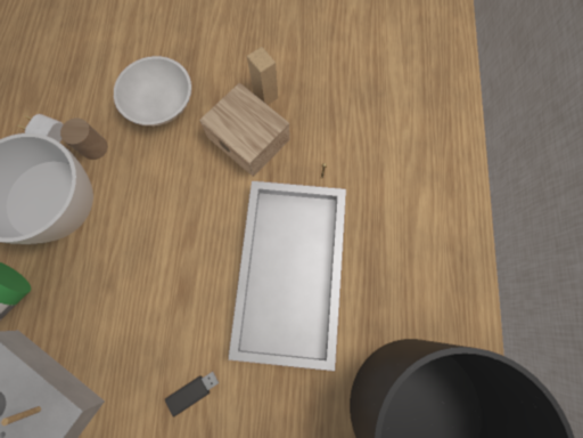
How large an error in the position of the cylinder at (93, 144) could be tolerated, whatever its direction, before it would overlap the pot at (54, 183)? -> approx. 0.2 inches
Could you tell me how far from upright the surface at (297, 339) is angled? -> approx. 90 degrees
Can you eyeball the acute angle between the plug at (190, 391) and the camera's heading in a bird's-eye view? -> approx. 59 degrees
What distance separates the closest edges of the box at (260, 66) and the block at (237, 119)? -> approx. 0.5 inches
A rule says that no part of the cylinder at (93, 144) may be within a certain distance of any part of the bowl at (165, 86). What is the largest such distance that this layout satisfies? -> approx. 1.3 inches
